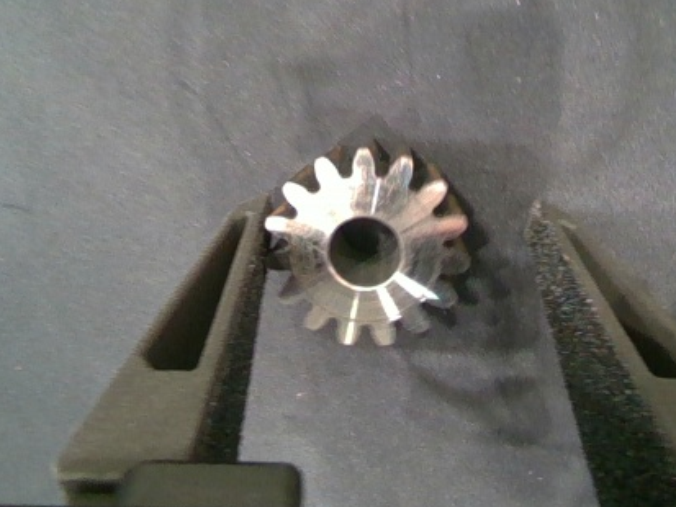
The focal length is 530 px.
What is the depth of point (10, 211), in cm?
13.9
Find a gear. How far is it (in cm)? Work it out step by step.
Pixel: (359, 218)
Edges: (352, 162), (393, 340)
Size in pixels = sqrt((393 - 352)**2 + (340 - 162)**2) = 183 px
Real size ~ 4.1 cm
Distance = focal length * real size / size in pixels = 530 * 4.1 / 183 = 11.9 cm
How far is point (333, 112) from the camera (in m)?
0.127
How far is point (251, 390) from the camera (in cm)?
14.9
